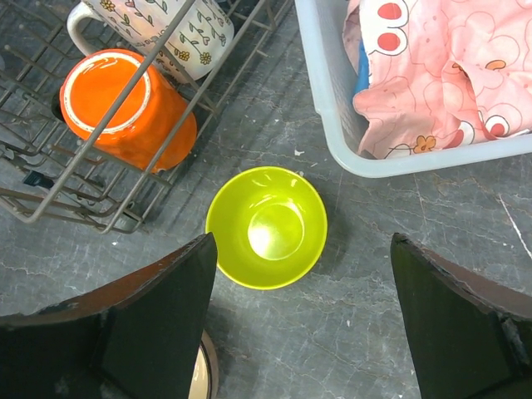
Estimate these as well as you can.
Query: To help a person at the camera spot the thin white scratch at x=514, y=226, should I tell them it's right or left of the patterned mug at x=140, y=18?
Result: Right
Query: If the next step is backing off from the thin white scratch at x=514, y=226, which way, left or right in the camera image, should the gripper head?
Result: Left
Query: Which half of the picture would contain the patterned mug at x=140, y=18, right or left, after a flip that keeps the left and right edges where they are?
Result: Left
Query: Going from the top of the image toward the bottom, which do you get to later: the thin white scratch at x=514, y=226 or the patterned mug at x=140, y=18?
Result: The thin white scratch
